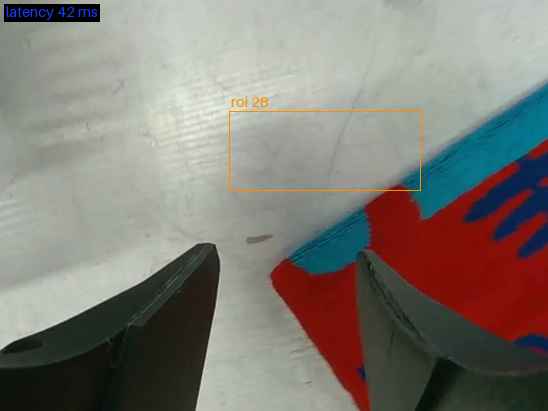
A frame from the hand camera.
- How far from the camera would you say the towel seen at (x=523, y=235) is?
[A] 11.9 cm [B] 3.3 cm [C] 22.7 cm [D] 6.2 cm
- C
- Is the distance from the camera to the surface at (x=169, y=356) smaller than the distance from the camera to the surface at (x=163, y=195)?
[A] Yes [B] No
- A
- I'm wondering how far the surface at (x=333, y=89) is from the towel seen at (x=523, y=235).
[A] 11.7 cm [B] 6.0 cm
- A
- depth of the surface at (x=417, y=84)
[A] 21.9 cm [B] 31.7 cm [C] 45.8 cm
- A
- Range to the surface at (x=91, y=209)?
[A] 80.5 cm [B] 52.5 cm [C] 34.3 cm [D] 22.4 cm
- D
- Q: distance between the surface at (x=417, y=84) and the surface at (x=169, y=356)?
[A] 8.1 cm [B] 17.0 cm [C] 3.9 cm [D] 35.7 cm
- B
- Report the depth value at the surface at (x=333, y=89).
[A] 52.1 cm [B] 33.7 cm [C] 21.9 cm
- C
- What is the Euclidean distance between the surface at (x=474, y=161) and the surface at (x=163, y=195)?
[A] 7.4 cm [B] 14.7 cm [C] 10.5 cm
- B
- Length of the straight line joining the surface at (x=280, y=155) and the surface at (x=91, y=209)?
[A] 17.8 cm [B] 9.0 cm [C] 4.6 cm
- B
